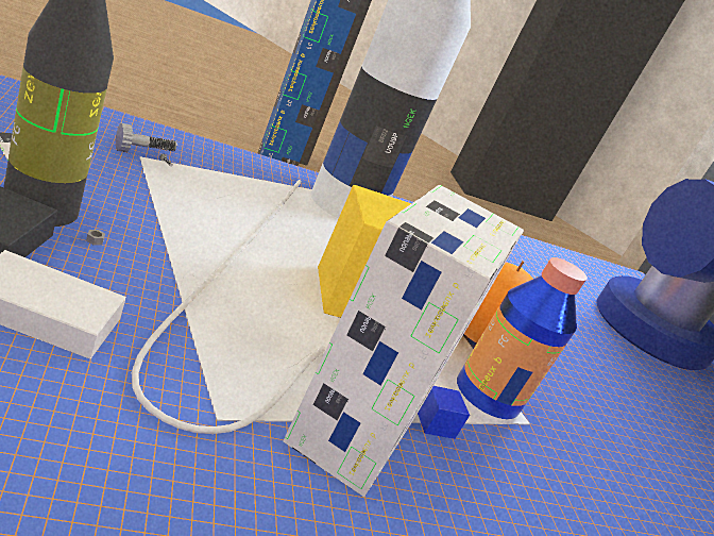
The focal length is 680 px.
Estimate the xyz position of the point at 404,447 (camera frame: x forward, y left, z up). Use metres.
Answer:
(0.479, -0.033, -0.125)

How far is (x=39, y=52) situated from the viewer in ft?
1.53

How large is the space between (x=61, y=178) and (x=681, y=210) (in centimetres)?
62.8

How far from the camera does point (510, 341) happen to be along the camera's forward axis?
1.731 feet

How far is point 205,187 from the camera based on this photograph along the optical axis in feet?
2.29

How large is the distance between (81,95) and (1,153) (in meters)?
0.17

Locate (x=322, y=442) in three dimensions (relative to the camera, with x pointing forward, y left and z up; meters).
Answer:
(0.421, 0.021, -0.108)

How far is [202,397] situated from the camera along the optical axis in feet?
1.44

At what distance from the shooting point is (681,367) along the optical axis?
780 millimetres

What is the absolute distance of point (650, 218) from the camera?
796mm

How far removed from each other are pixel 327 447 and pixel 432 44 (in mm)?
426

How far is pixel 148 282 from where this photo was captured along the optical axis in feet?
1.71

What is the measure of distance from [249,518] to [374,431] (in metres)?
0.09

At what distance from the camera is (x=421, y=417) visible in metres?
0.51

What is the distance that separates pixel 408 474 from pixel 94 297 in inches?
9.46

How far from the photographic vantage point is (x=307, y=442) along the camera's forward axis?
425mm

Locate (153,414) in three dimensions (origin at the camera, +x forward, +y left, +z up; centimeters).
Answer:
(40.6, 12.3, -8.8)

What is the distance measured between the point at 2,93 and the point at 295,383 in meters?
0.48
